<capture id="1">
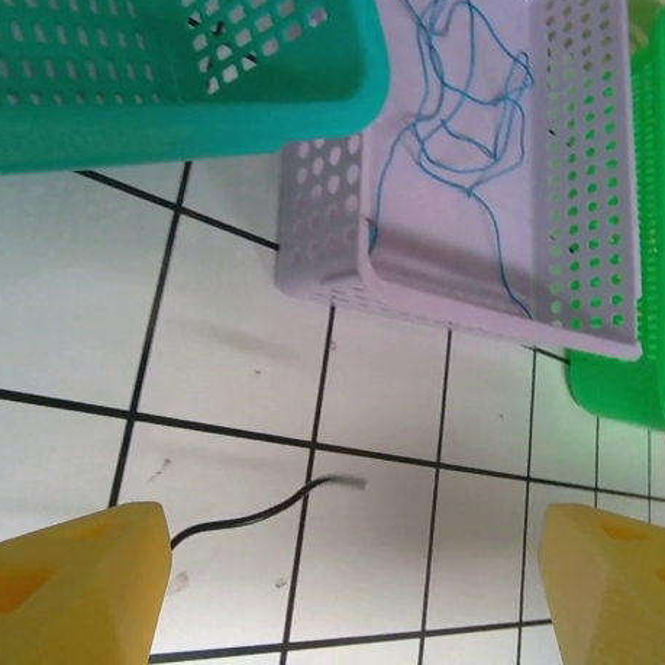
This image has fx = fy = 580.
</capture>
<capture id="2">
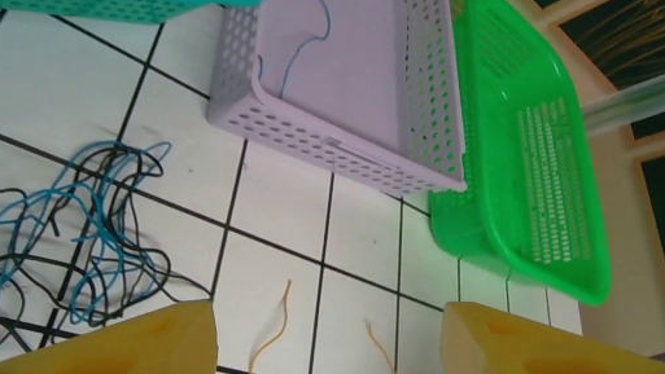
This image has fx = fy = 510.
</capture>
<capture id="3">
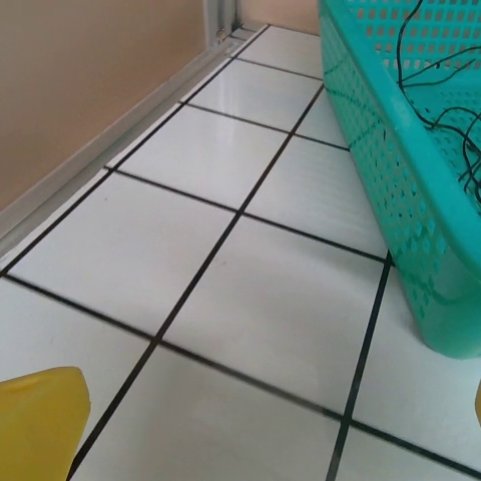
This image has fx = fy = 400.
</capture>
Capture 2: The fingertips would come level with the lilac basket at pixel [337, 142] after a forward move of 295 millimetres.
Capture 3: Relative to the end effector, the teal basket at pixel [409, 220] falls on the right.
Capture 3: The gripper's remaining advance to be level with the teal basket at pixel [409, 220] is 106 millimetres.
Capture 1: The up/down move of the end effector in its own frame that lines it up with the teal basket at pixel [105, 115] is 54 millimetres up.
